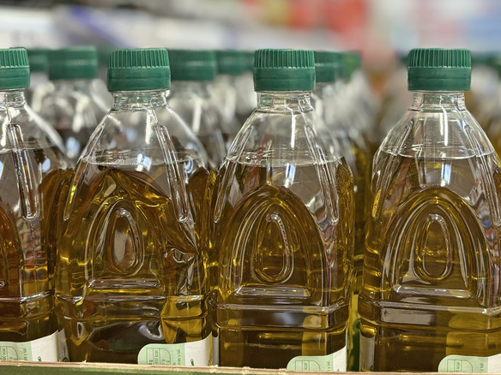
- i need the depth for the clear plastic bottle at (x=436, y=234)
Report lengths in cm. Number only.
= 56.3
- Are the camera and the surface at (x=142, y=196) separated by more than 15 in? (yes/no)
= Yes
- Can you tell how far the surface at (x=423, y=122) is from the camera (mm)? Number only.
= 575
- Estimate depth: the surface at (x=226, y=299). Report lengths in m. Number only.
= 0.565
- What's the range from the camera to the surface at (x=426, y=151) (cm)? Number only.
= 56.4
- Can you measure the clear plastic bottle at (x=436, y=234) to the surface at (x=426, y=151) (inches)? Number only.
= 1.8
